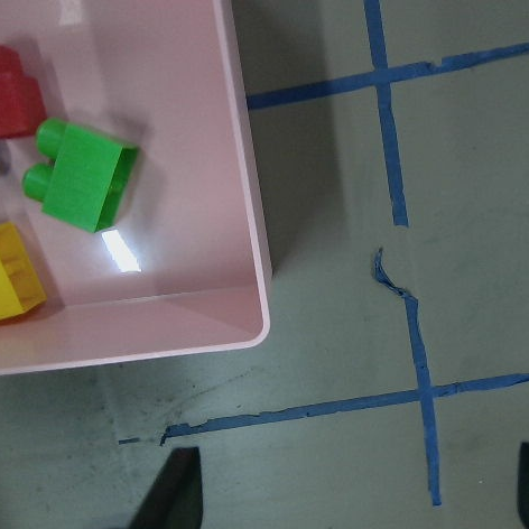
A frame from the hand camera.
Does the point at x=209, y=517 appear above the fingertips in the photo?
no
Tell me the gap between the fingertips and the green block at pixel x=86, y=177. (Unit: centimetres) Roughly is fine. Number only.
27
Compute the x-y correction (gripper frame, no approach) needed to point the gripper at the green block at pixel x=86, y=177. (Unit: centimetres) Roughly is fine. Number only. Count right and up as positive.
[-17, 10]
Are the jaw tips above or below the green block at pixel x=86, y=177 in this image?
below
